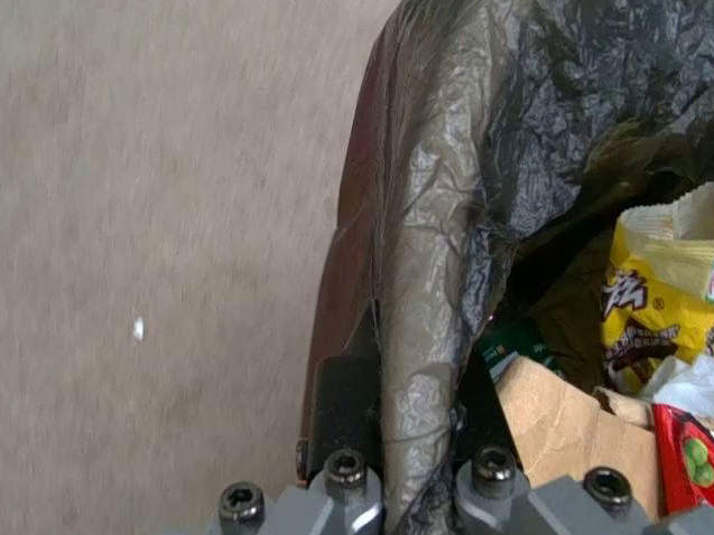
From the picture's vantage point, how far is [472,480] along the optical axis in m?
0.099

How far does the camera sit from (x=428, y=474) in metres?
0.100

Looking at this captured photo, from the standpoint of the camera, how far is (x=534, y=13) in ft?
0.385

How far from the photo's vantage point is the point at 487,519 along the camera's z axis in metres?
0.093

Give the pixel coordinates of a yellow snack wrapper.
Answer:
(679, 280)

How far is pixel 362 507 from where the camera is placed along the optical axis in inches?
3.76

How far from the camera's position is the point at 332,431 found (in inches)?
4.38

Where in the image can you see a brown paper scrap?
(562, 425)

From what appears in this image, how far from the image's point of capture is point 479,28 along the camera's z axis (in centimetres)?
11.4

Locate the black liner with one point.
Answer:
[530, 78]

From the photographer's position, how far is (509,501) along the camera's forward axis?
0.313 ft
